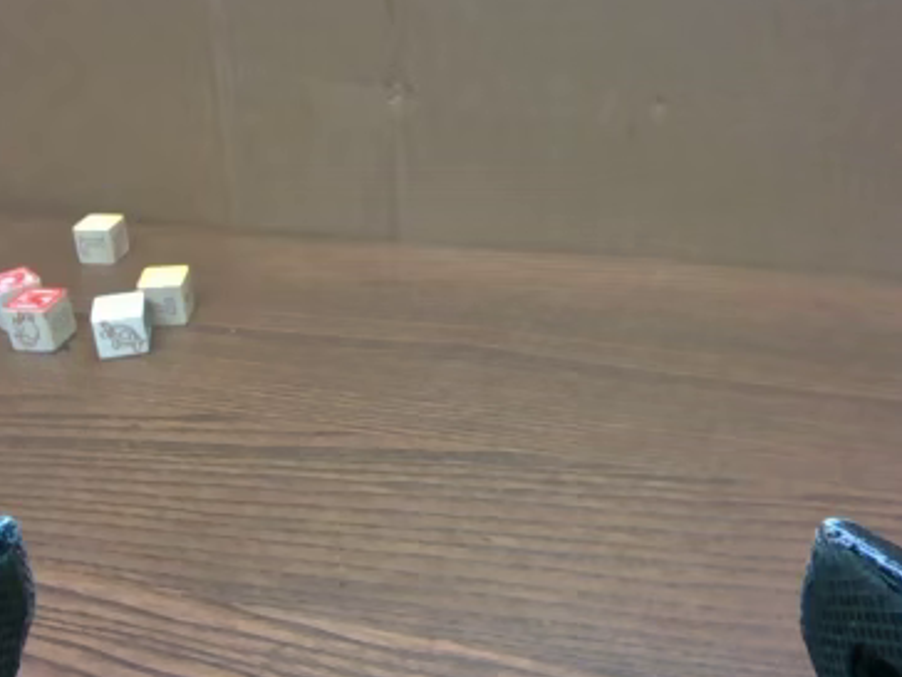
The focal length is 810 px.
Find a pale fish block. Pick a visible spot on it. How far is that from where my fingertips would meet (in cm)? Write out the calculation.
Where the fingertips would meet: pixel (409, 565), depth: about 9.5 cm
Pale fish block: pixel (40, 331), depth: about 50.1 cm
Forward = object depth - fingertip depth = 50.1 - 9.5 = 40.6 cm
Right of the fingertips: about -23.1 cm
Down from the fingertips: about 0.3 cm
Total distance = sqrt(forward^2 + right^2 + down^2) = sqrt(40.6^2 + (-23.1)^2 + 0.3^2) = 46.7 cm
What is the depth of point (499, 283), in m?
0.582
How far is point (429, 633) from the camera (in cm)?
31.0
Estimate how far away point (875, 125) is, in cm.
53.4
